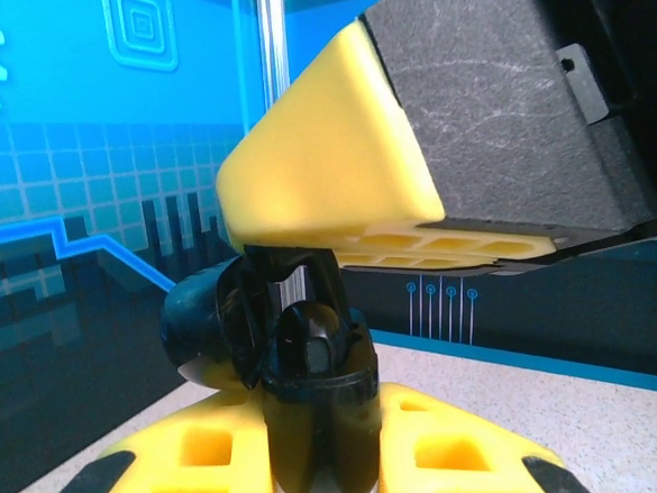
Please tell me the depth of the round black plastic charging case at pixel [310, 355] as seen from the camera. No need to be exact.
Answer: 7 centimetres
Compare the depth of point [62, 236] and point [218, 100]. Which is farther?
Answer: point [218, 100]
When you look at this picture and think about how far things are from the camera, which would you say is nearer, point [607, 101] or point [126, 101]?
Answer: point [607, 101]
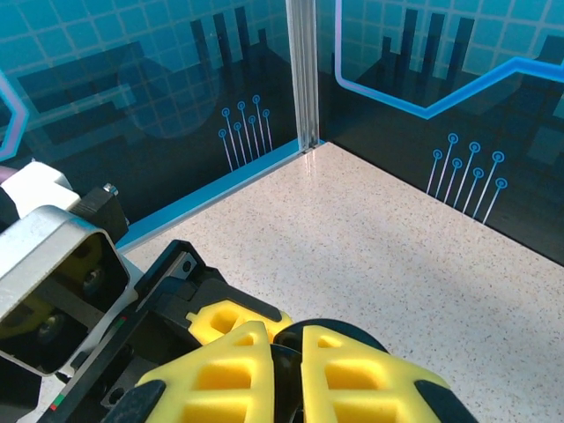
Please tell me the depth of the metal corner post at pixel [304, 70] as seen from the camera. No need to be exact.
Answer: 73 centimetres
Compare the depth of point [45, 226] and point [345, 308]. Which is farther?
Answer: point [345, 308]
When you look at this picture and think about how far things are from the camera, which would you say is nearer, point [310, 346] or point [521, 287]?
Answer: point [310, 346]
